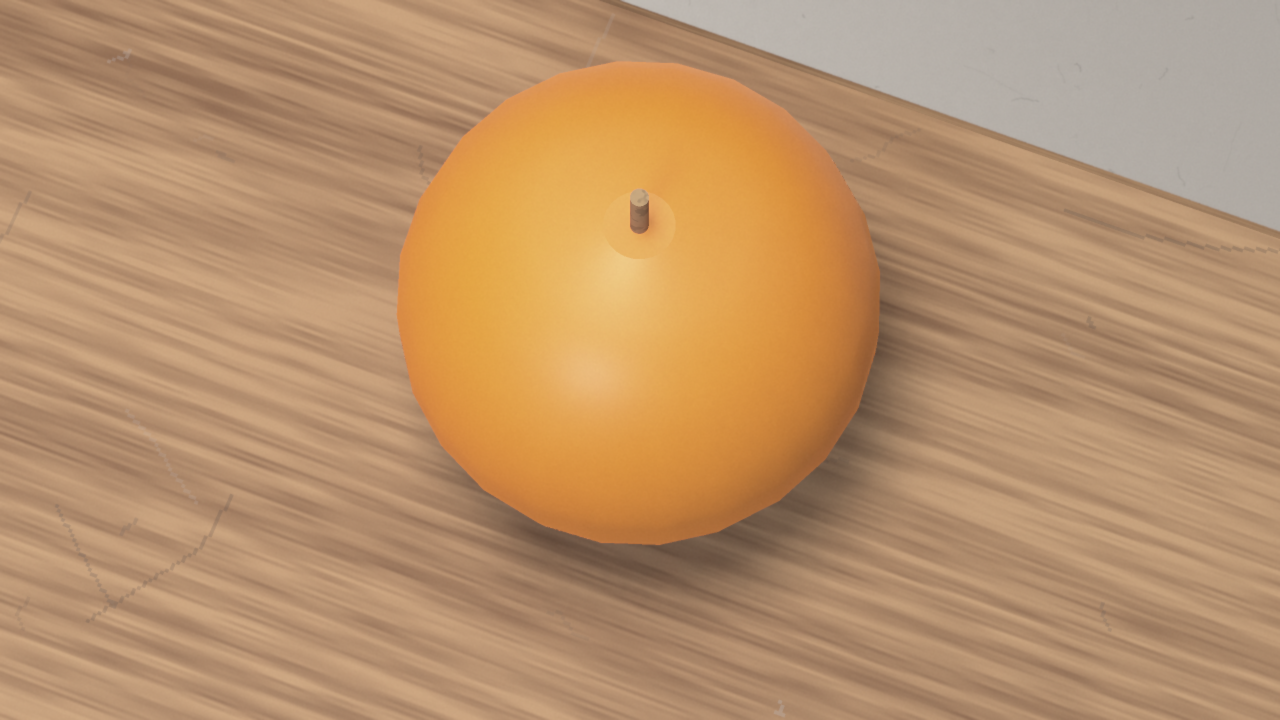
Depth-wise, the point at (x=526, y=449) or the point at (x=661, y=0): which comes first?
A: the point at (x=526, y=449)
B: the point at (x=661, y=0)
A
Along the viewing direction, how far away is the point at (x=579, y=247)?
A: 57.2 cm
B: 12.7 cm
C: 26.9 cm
A
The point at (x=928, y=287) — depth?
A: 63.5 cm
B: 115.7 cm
A
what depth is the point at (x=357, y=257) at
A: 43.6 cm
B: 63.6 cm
B
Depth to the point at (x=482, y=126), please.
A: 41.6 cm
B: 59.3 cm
B
